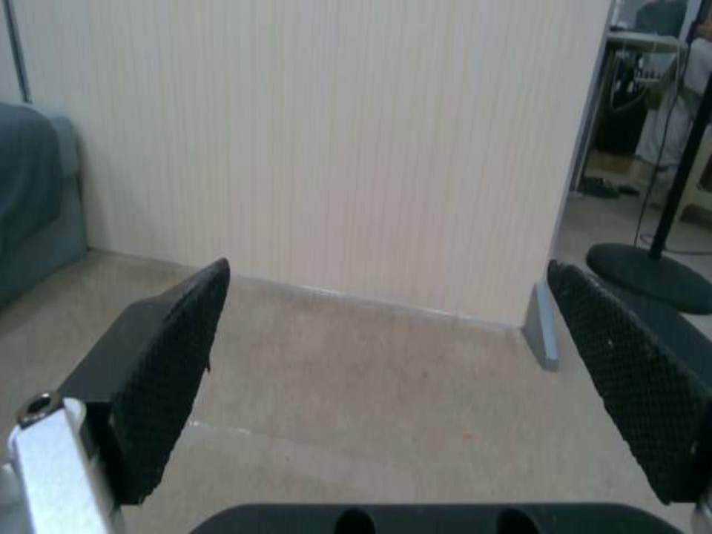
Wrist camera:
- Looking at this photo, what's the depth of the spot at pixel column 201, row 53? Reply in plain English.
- In this image, the depth of the spot at pixel column 201, row 53 is roughly 84.0 centimeters.
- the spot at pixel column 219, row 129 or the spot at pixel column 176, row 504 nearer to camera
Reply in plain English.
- Of the two, the spot at pixel column 219, row 129 and the spot at pixel column 176, row 504, the one nearest the camera is the spot at pixel column 176, row 504.
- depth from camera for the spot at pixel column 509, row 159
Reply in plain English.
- The distance between the camera and the spot at pixel column 509, row 159 comes out to 83.5 centimeters.
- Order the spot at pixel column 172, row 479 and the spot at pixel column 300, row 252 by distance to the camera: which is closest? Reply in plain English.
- From the camera's viewpoint, the closer of the spot at pixel column 172, row 479 and the spot at pixel column 300, row 252 is the spot at pixel column 172, row 479.
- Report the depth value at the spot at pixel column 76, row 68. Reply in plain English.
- The spot at pixel column 76, row 68 sits 88.5 centimeters from the camera.
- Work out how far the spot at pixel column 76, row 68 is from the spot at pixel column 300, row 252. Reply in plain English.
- In the real scene, the spot at pixel column 76, row 68 and the spot at pixel column 300, row 252 are separated by 64.2 centimeters, point to point.
